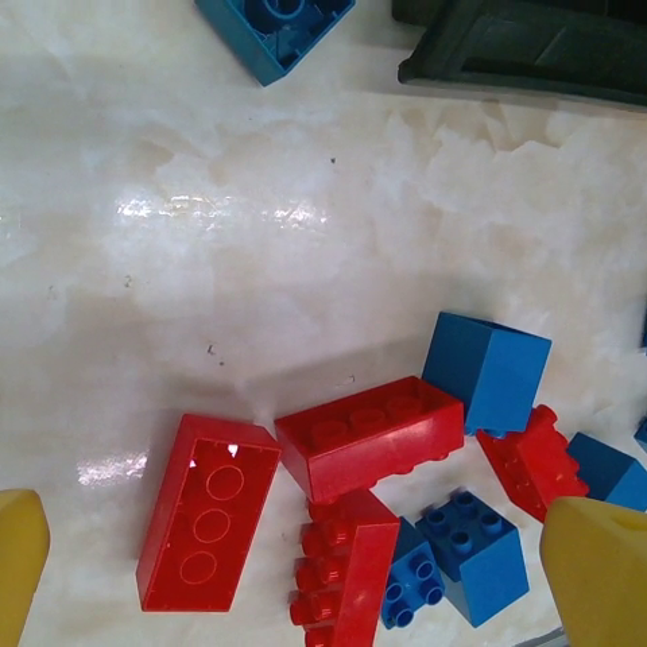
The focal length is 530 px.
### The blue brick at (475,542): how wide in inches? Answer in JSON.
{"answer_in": 1.4}

